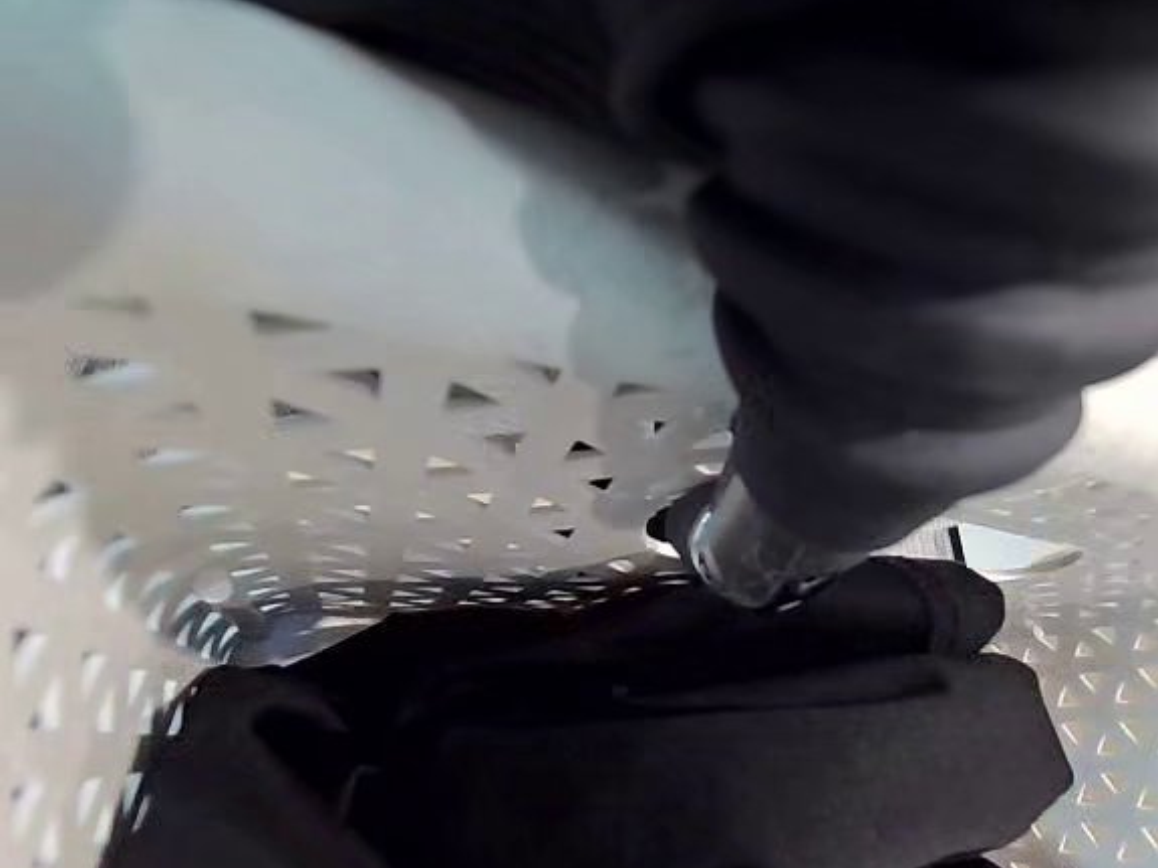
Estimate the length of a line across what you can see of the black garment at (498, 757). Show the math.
Actual size ≈ 22.0 cm
Opposite edges: (143, 757), (1066, 757)
Size in pixels = 1066 - 143 = 923 px
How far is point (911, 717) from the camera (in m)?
0.142
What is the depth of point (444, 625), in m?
0.172
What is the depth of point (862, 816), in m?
0.120
